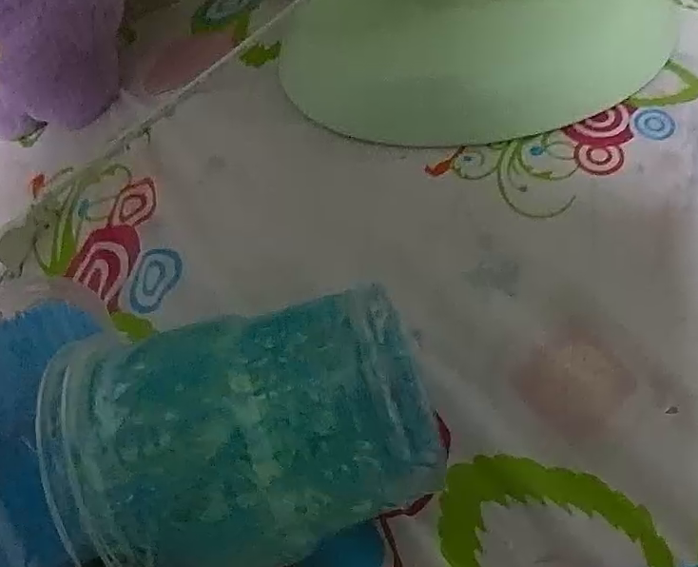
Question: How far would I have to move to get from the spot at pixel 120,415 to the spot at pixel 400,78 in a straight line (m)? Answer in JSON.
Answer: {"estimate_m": 0.158}

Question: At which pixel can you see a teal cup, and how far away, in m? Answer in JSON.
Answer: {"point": [248, 444], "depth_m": 0.112}

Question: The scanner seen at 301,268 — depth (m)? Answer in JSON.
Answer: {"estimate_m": null}

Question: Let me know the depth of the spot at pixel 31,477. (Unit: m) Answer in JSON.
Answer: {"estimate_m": 0.132}

